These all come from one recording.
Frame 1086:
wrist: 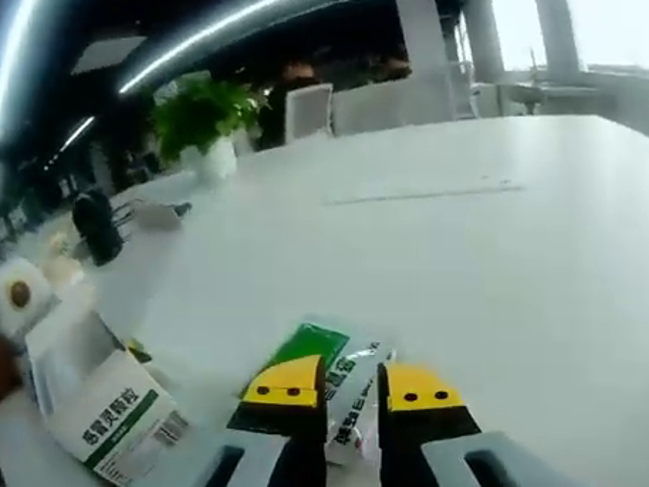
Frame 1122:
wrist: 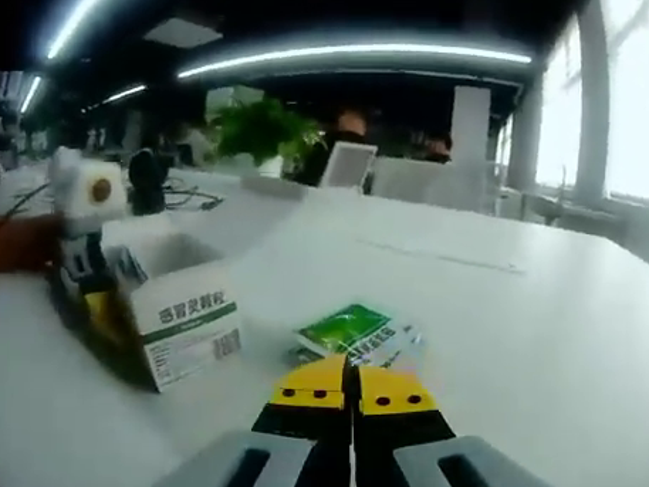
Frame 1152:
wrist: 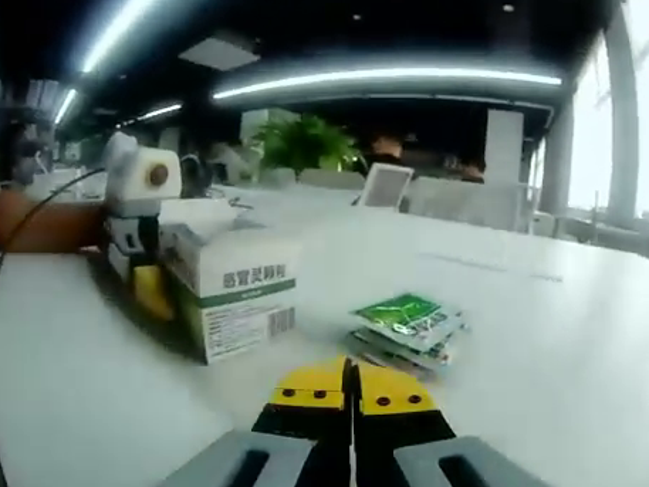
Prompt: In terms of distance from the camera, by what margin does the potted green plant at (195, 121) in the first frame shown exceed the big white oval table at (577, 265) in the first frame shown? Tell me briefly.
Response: Something like 52.4 cm.

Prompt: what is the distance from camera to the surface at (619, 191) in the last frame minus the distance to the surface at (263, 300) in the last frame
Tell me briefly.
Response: Depth difference is 133.0 cm.

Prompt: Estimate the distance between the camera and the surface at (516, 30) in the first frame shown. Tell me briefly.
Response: The depth is 212.2 cm.

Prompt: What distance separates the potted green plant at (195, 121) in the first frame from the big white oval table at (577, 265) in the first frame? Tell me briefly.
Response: About 83.8 cm apart.

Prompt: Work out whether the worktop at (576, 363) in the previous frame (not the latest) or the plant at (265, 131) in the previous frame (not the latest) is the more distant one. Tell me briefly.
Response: The plant is more distant.

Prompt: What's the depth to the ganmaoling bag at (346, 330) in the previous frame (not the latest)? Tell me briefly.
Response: Somewhere near 21.3 cm.

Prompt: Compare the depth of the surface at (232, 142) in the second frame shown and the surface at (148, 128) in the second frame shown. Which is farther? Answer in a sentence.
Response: The surface at (148, 128) in the second frame shown sits farther back.

